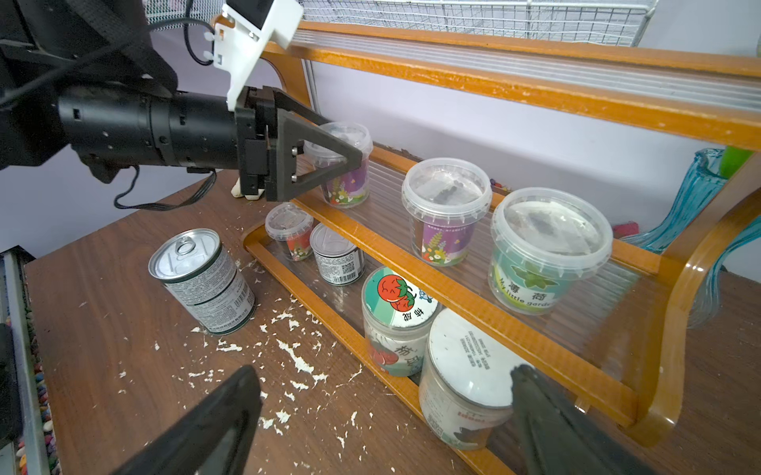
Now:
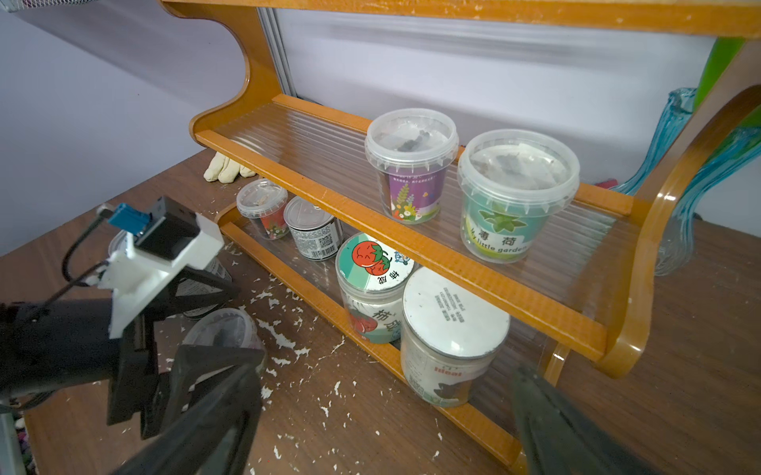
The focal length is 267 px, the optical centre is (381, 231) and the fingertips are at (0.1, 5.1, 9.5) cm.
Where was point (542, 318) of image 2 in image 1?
[572, 377]
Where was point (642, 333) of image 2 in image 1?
[675, 405]
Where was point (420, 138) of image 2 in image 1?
[454, 189]
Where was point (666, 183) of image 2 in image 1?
[696, 251]
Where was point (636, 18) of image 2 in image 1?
[678, 125]
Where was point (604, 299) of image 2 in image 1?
[631, 361]
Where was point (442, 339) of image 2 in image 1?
[468, 385]
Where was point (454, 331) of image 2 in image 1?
[480, 378]
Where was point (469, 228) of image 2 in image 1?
[498, 276]
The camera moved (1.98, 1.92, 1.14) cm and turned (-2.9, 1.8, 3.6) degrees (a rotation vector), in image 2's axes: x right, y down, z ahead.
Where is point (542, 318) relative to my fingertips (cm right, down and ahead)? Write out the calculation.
In image 1: (572, 377)
Lens distortion: small, but non-square pixels can throw off triangulation
Depth by eye ≈ 16.0 cm
Right of the camera ≈ 9.7 cm
Down from the camera ≈ 4.9 cm
Offset = (right, down, depth) − fingertips = (9.7, 4.9, 16.0) − (0.1, 5.1, 9.5) = (9.6, -0.2, 6.5) cm
Between the fingers? no
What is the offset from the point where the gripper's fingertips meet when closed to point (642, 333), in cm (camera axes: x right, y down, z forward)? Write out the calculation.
In image 1: (675, 405)
Lens distortion: small, but non-square pixels can throw off triangulation
Depth by eye ≈ 13.7 cm
Right of the camera ≈ 13.4 cm
Down from the camera ≈ 4.9 cm
Offset = (right, down, depth) − fingertips = (13.4, 4.9, 13.7) − (0.1, 5.1, 9.5) = (13.3, -0.2, 4.2) cm
Between the fingers? no
